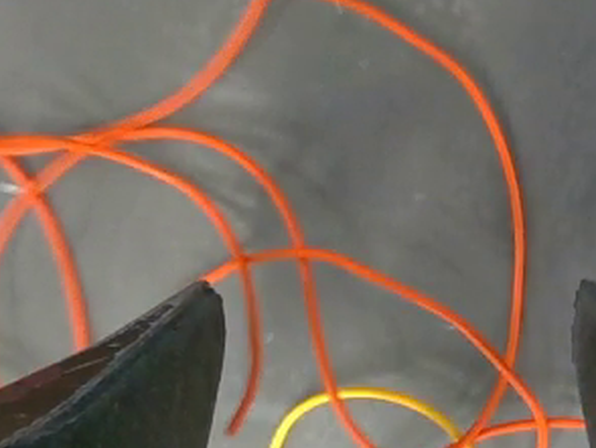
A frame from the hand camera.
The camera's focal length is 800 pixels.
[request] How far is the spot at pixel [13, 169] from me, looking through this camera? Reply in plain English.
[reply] Around 17.7 centimetres.
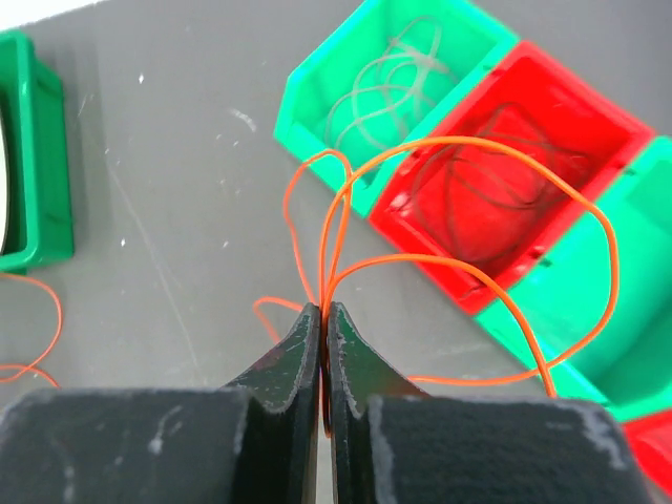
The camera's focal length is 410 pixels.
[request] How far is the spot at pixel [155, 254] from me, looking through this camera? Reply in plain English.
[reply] Around 41.9 centimetres.
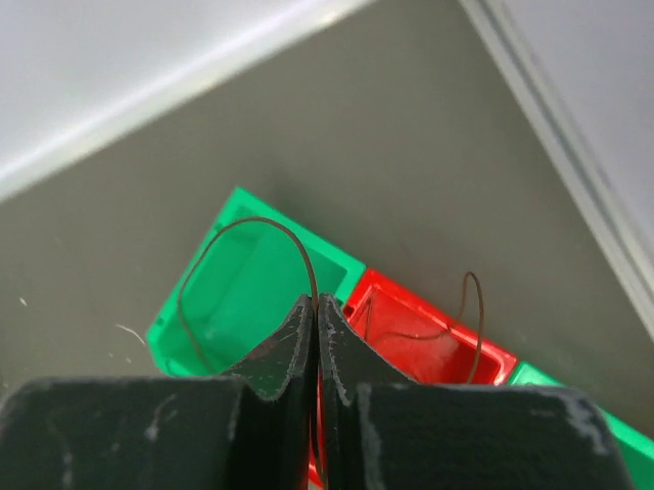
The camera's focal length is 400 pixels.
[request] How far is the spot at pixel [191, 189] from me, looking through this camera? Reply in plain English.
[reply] Around 41.0 centimetres.
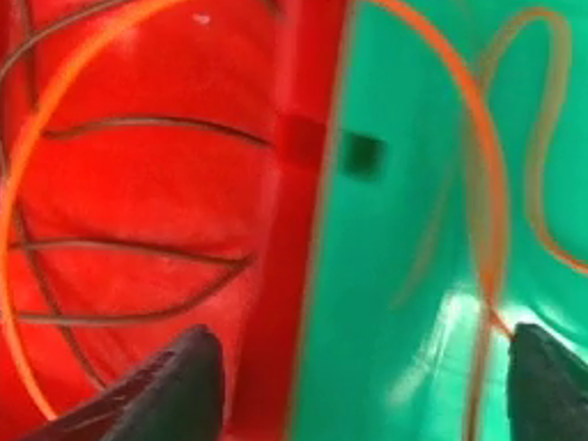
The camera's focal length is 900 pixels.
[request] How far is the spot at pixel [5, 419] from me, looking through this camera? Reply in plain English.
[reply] Around 25.9 centimetres.
